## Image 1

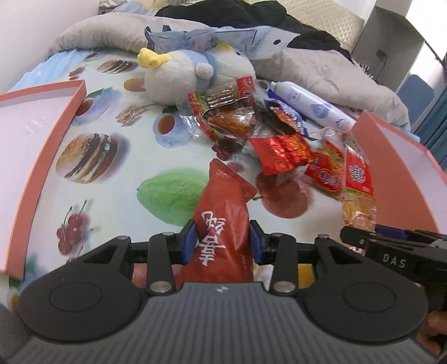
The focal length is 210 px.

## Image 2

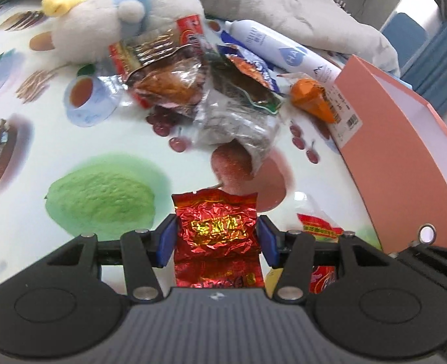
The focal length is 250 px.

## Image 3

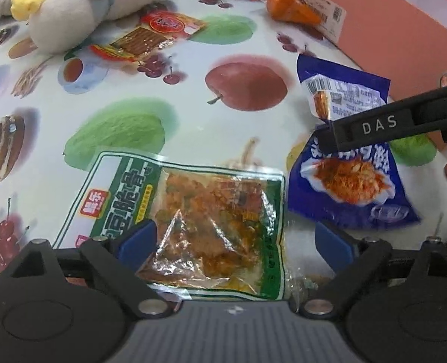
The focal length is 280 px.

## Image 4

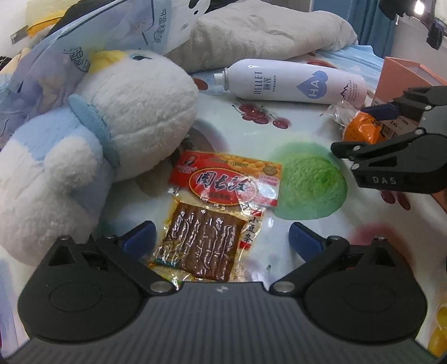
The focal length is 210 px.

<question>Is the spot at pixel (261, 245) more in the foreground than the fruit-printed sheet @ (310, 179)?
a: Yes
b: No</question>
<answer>a: Yes</answer>
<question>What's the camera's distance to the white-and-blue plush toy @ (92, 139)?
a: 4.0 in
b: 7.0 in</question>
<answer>a: 4.0 in</answer>
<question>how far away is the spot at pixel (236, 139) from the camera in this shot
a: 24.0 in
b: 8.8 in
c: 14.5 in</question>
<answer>b: 8.8 in</answer>
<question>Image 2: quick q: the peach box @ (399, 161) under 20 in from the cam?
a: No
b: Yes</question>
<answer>b: Yes</answer>
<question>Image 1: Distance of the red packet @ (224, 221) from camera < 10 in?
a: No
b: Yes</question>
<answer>b: Yes</answer>
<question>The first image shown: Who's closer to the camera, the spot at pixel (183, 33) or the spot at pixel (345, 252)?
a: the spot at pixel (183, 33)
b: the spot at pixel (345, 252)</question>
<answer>b: the spot at pixel (345, 252)</answer>
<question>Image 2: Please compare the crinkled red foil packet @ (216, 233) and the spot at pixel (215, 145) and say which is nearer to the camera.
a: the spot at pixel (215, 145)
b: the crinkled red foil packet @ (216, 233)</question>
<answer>b: the crinkled red foil packet @ (216, 233)</answer>
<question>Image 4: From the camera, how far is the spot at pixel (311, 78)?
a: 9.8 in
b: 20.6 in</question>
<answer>a: 9.8 in</answer>
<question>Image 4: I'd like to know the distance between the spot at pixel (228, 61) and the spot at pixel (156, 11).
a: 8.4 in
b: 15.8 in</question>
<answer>a: 8.4 in</answer>
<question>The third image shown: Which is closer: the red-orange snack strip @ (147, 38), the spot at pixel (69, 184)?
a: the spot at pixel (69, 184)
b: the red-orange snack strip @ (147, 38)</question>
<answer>a: the spot at pixel (69, 184)</answer>
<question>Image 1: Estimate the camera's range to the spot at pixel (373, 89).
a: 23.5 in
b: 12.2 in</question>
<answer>a: 23.5 in</answer>
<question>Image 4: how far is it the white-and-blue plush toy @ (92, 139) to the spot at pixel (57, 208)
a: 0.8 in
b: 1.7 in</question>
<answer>b: 1.7 in</answer>
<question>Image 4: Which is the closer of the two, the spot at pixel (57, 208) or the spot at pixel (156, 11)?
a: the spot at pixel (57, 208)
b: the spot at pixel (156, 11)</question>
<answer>a: the spot at pixel (57, 208)</answer>
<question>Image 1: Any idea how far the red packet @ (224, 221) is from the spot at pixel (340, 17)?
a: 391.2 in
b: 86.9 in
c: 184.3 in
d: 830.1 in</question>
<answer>b: 86.9 in</answer>
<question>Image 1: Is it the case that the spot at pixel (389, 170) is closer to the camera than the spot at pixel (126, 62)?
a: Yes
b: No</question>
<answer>a: Yes</answer>
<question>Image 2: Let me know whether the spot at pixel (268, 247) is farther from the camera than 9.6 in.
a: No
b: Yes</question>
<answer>a: No</answer>
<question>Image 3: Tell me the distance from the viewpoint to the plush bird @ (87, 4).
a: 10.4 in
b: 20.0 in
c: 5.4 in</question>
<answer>a: 10.4 in</answer>
